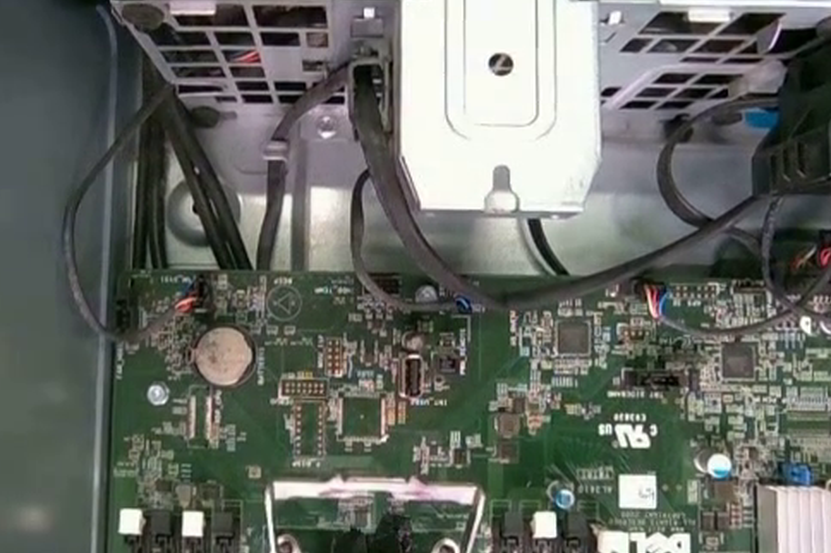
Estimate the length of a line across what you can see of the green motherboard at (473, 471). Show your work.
Actual span ≈ 24.9 cm
Opposite edges: (112, 454), (825, 489)
Apparent span = √((825 - 112)² + (489 - 454)²) = 714 px
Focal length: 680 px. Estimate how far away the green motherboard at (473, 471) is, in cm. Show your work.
Depth = focal length · actual span / apparent span = 680 · 24.9 / 714 = 23.7 cm
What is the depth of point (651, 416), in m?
0.24
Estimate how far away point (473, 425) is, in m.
0.24
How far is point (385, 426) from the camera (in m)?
0.24
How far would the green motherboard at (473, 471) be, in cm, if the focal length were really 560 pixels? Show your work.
Depth = focal length · actual span / apparent span = 560 · 24.9 / 714 = 19.5 cm
